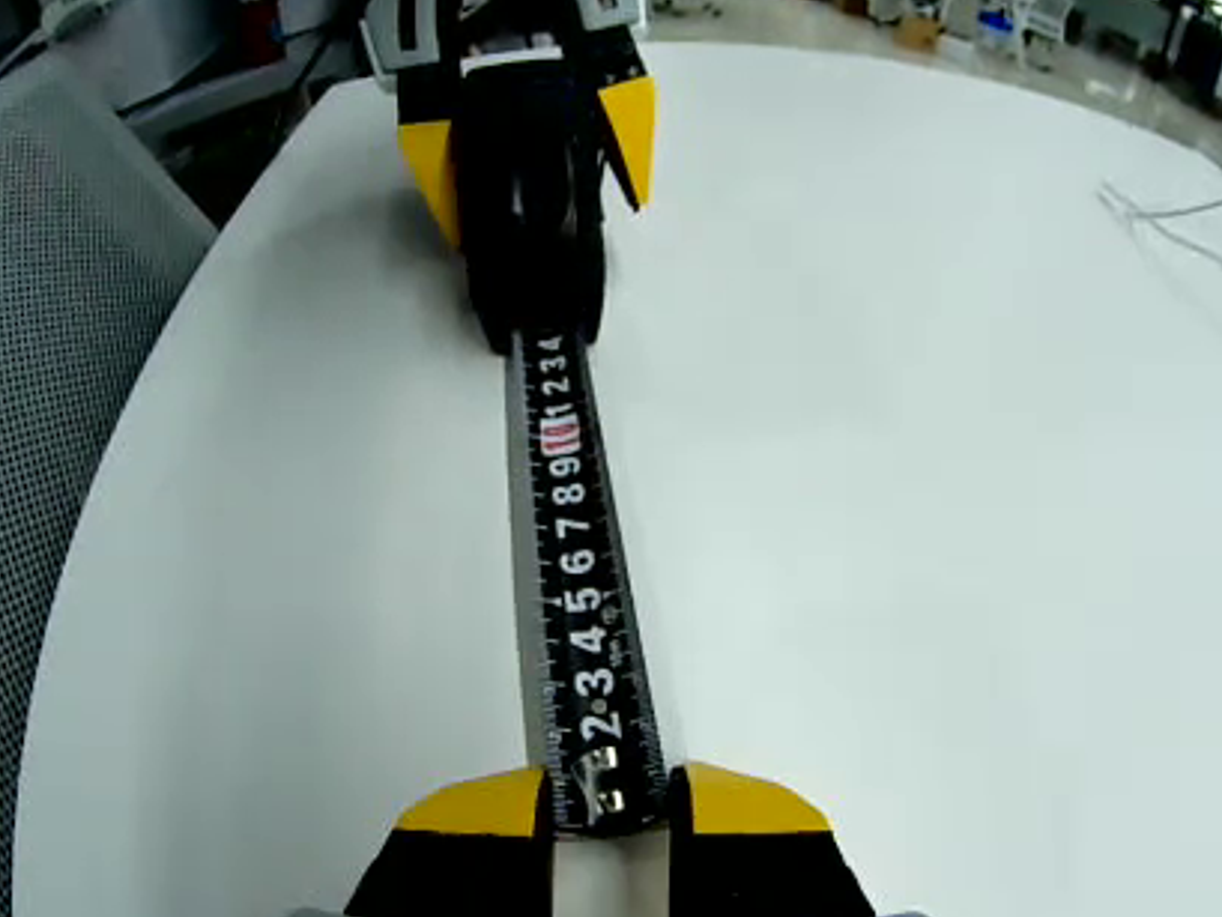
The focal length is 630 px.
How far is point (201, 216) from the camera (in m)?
0.30
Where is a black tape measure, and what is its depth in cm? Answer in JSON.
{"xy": [596, 697], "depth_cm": 12.6}
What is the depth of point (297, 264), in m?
0.25
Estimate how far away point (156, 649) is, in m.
0.14
